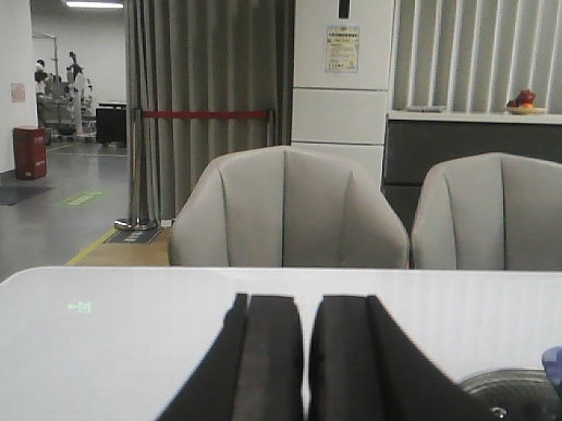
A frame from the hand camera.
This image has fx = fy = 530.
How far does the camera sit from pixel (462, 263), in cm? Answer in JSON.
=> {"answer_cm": 115.0}
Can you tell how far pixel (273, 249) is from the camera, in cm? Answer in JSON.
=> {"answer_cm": 116.0}
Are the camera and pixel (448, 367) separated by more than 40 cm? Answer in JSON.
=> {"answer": true}
